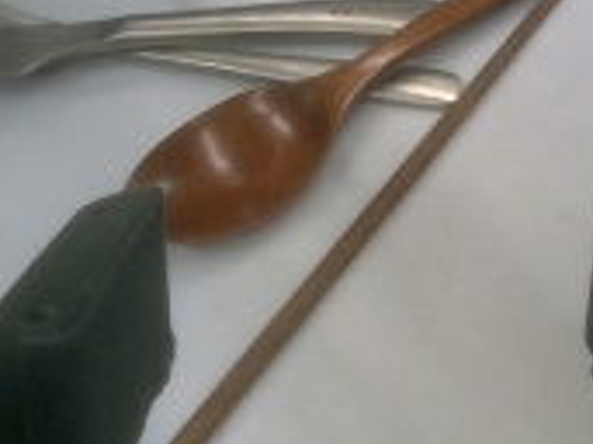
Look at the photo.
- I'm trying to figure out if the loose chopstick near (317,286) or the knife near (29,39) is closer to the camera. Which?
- Looks like the loose chopstick.
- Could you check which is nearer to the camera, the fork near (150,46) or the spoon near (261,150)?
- It's the spoon.
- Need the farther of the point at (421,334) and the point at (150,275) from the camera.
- It would be the point at (421,334).
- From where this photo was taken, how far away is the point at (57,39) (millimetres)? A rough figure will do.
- Somewhere near 248 mm.
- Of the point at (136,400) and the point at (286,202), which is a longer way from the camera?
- That would be the point at (286,202).
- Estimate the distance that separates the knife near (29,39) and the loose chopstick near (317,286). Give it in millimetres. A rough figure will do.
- Roughly 129 mm in a straight line.
